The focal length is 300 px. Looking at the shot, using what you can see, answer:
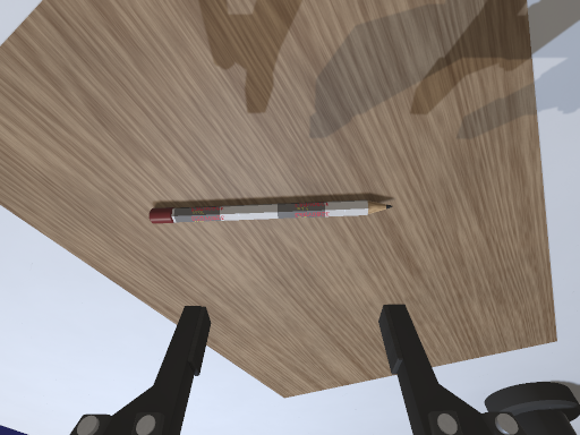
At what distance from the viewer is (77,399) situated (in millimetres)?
397

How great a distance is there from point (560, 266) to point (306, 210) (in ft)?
0.62

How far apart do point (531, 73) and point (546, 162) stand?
5.4 cm

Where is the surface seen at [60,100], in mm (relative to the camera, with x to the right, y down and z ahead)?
(-112, -57, 148)

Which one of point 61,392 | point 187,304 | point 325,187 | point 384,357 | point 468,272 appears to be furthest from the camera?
point 61,392

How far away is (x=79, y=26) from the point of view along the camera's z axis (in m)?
0.13

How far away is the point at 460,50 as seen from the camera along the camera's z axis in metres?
0.13

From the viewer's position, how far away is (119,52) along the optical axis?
0.440 ft

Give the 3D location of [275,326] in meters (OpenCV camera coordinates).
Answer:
(-0.013, 0.098, 0.272)

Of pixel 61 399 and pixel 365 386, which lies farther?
pixel 61 399

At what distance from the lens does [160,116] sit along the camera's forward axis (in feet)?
0.50

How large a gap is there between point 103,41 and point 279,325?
0.766ft

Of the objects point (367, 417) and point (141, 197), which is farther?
point (367, 417)

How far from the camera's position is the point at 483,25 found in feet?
0.41

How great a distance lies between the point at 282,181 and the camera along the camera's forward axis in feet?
0.57

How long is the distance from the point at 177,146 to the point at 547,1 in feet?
0.57

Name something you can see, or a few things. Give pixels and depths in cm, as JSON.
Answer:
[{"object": "pencil", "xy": [265, 211], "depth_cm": 17.8}]

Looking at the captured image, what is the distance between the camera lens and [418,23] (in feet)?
0.41
